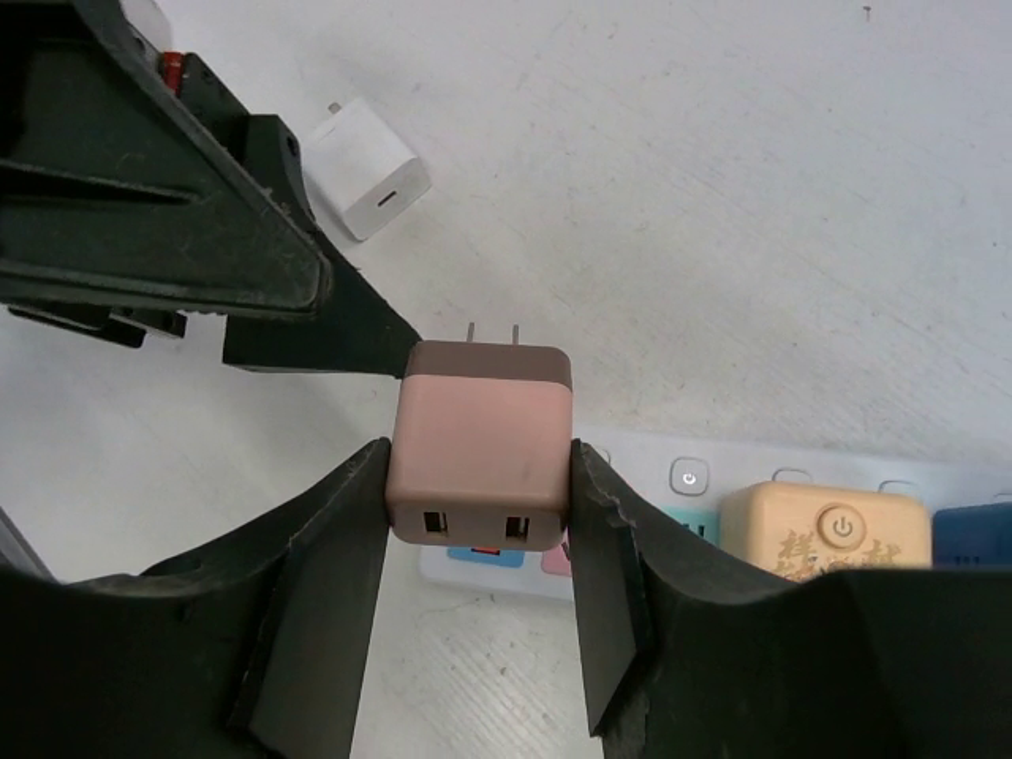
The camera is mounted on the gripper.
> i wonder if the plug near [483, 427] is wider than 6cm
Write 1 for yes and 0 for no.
0
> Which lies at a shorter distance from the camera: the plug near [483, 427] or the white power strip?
The plug is nearer the lens.
